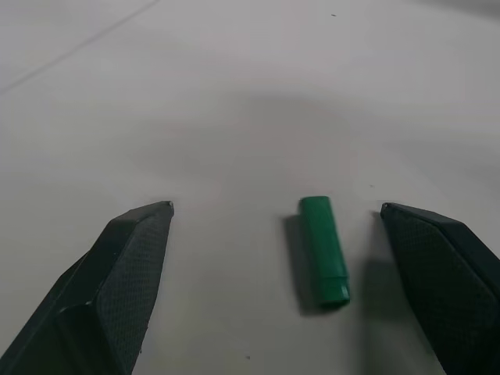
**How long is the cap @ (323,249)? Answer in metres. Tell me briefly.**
From one end to the other, the cap @ (323,249) is roughly 0.034 metres.

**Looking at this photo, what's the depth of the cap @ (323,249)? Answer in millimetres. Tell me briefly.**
From where the picture was taken, the cap @ (323,249) is about 88 millimetres away.

